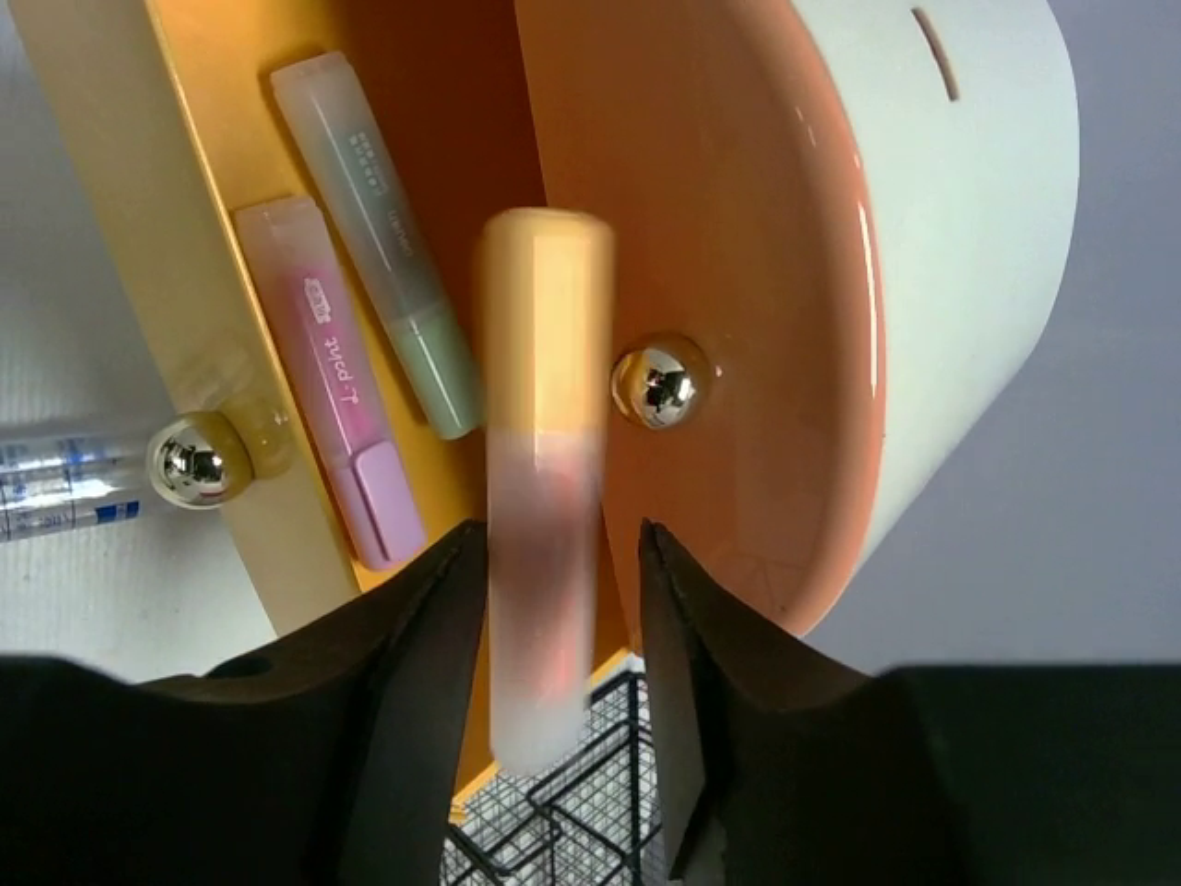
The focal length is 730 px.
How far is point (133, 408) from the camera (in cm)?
27.2
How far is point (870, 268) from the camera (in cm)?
13.4
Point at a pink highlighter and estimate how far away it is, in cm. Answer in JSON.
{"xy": [333, 388], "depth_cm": 20.8}
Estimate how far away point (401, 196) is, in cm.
21.4
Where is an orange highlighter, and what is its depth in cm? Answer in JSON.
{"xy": [545, 370], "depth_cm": 13.5}
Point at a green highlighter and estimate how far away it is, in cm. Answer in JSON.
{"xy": [379, 240], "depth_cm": 21.0}
